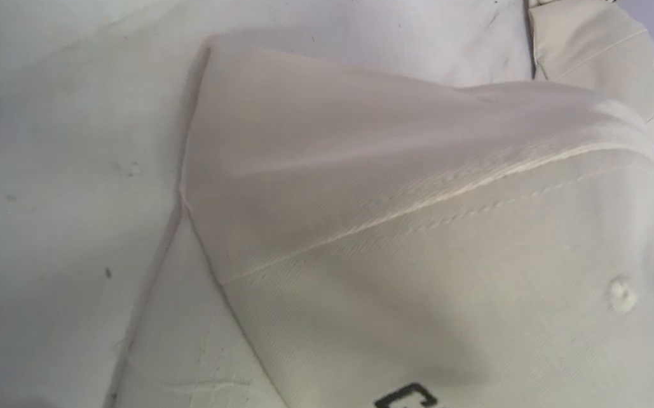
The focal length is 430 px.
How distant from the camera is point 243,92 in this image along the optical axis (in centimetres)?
12.9

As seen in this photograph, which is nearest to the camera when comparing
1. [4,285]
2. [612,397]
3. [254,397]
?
[4,285]

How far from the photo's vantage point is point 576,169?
99 mm

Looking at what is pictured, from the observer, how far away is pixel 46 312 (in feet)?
0.305

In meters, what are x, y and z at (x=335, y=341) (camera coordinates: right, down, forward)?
(0.002, 0.036, 0.119)

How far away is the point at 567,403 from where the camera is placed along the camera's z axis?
0.356 ft

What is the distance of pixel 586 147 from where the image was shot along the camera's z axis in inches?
3.92

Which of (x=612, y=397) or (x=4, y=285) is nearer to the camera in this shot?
(x=4, y=285)

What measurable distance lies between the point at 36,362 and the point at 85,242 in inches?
1.05

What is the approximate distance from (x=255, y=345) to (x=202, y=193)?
0.046m

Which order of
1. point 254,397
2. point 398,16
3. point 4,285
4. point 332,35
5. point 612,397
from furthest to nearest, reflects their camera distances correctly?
point 398,16
point 332,35
point 254,397
point 612,397
point 4,285

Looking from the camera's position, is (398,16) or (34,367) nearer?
(34,367)

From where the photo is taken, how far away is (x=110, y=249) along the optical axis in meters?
0.105

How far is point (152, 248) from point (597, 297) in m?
0.112

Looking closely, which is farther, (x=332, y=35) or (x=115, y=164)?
(x=332, y=35)

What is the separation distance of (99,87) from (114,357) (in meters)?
0.064

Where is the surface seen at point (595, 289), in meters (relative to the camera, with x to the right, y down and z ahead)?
(0.063, 0.019, 0.102)

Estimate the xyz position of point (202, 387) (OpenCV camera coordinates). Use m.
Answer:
(-0.036, 0.049, 0.119)

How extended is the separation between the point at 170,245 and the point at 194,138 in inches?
1.19

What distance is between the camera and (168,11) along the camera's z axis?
126mm

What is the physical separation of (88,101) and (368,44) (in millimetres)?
136

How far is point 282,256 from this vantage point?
113mm

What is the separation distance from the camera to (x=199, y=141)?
0.409 feet
